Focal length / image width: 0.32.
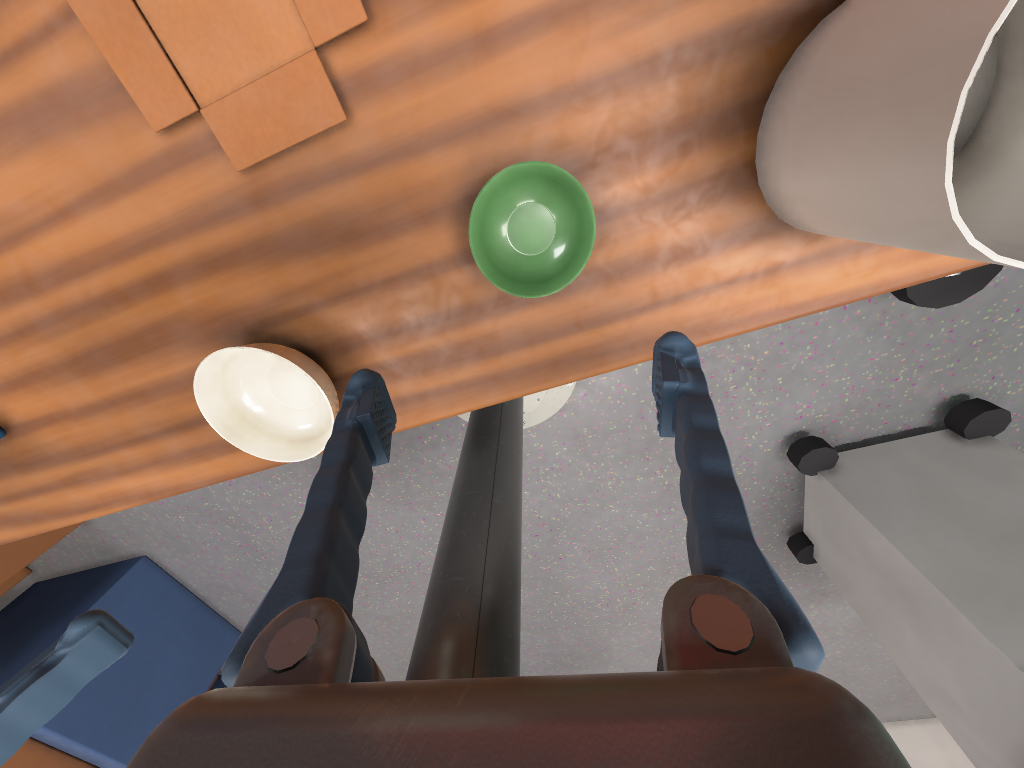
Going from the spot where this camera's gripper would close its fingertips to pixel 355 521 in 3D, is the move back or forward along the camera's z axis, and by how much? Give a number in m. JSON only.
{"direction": "back", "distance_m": 0.064}

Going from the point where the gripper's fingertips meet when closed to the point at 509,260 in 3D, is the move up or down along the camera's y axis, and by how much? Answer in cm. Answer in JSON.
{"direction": "up", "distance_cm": 12.1}

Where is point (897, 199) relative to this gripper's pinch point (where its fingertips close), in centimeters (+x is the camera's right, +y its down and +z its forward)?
(22.6, -10.7, 3.9)

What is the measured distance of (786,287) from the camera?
379mm

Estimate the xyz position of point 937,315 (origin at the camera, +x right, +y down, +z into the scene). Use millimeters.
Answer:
(1402, -226, 1202)

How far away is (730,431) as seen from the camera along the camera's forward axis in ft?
4.75

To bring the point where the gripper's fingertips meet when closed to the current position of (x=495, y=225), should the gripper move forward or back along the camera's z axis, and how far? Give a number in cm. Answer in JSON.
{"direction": "forward", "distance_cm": 17.1}

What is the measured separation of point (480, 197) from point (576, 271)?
0.10 m

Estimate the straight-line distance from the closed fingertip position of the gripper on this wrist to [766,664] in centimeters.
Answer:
13.5

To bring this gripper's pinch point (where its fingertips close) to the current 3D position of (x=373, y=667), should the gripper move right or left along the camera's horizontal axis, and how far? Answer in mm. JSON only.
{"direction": "left", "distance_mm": 33}

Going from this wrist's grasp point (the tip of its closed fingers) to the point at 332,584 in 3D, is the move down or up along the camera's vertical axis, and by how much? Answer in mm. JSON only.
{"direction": "down", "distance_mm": 50}

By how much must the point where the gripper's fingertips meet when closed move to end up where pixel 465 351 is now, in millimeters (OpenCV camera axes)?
(-57, -36, 249)

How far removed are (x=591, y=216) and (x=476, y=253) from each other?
0.10 meters

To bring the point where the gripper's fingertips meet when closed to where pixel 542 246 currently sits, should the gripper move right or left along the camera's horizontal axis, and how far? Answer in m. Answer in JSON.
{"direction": "right", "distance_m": 0.028}

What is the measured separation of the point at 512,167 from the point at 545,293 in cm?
10.6

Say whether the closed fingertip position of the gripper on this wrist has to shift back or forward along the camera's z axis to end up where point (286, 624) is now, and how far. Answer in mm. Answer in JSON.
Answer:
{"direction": "back", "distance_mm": 106}

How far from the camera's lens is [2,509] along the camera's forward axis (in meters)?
0.59

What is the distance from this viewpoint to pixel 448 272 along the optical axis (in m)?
0.38

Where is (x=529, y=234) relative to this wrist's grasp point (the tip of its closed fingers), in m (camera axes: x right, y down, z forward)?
(0.015, -0.144, 0.179)

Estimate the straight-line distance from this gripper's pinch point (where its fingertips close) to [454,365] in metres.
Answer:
0.27
